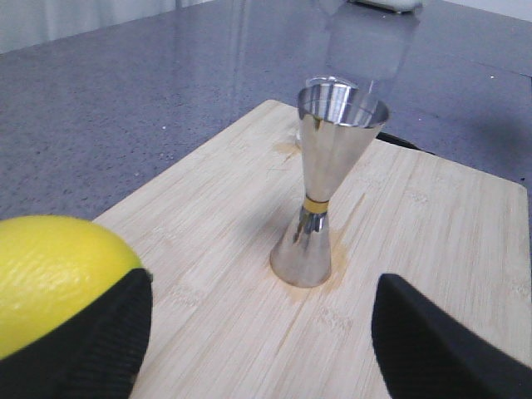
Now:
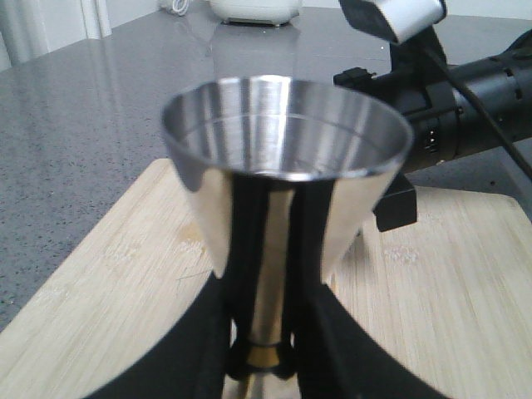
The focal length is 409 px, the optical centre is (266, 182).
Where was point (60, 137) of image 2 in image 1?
[205, 70]
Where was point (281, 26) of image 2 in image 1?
[402, 13]
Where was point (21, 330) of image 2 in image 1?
[182, 167]
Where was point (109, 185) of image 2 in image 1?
[234, 110]
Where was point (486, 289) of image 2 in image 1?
[464, 228]
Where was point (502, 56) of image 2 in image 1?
out of view
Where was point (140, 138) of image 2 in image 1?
[259, 83]
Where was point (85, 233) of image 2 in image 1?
[215, 133]
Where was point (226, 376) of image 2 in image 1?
on the gripper
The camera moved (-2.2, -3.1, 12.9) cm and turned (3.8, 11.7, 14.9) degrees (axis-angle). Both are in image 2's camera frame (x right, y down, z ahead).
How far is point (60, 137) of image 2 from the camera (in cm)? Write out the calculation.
Match in image 1: (205, 70)
Lens distortion: small
With the camera's turn undone = (205, 70) rotated by (-3.8, -11.7, -14.9) degrees = (93, 124)
Shift in x = 93 - 60 = 33 px
Pixels from centre = 93 - 266 = -173 px
Depth = (focal length * move right - pixels from centre * move ahead) / shift = (409 * (-2.2) - (-173) * 12.9) / 33 = (-899.8 - (-2231.7)) / 33 = 1331.9 / 33 = 40.4 cm
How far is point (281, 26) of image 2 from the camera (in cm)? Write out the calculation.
Match in image 1: (402, 13)
Lens distortion: small
With the camera's turn undone = (402, 13) rotated by (-3.8, -11.7, -14.9) degrees = (272, 32)
Shift in x = 272 - 281 = -9 px, too small to triangulate
Estimated depth ≈ 93.8 cm
